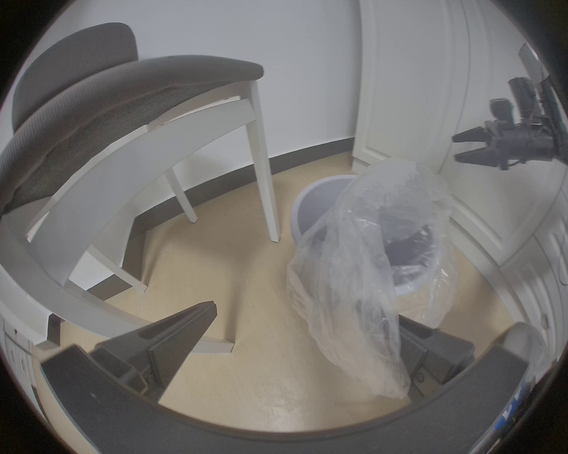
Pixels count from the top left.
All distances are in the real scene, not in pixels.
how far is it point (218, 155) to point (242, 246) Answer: ~400 mm
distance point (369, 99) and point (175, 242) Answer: Best guess: 952 mm.
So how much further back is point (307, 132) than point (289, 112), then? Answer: Looks like 114 mm.
